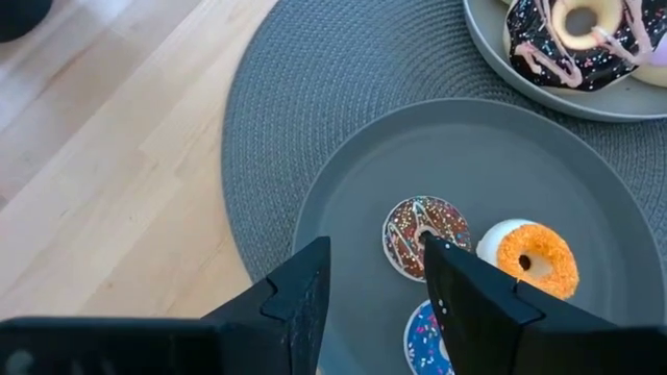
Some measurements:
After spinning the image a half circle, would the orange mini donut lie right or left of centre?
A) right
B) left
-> B
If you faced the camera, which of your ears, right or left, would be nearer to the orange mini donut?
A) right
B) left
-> B
